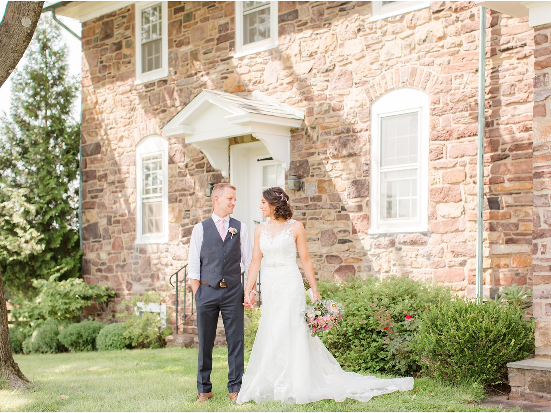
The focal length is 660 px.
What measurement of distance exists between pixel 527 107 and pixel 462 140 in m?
0.89

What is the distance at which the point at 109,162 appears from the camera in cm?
1362

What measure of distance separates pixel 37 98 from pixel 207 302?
972 centimetres

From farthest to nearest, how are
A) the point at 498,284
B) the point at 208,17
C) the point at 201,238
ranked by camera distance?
the point at 208,17
the point at 498,284
the point at 201,238

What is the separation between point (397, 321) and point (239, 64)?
572cm

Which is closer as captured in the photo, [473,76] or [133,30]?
[473,76]

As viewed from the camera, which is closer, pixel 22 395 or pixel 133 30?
pixel 22 395

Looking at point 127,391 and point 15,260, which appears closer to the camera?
point 127,391

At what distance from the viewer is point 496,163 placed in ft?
27.2

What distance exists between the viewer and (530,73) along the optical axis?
8.09 meters

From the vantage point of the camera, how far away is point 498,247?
8.24 meters

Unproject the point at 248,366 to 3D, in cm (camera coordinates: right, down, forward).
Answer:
(-24, 145, 599)

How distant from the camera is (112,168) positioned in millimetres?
13590

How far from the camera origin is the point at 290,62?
10.6 meters

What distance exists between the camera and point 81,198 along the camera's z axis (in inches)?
557

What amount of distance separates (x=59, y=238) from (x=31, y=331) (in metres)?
1.97

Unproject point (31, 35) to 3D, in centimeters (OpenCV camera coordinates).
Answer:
(-265, -185, 710)

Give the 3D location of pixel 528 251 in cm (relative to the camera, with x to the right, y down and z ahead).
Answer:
(308, 55, 803)

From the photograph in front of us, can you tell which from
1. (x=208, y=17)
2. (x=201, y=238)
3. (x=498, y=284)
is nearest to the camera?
(x=201, y=238)

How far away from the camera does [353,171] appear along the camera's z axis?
9699 mm

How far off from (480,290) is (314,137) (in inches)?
140

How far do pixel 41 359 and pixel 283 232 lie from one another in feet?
22.8

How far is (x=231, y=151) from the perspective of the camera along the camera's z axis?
453 inches
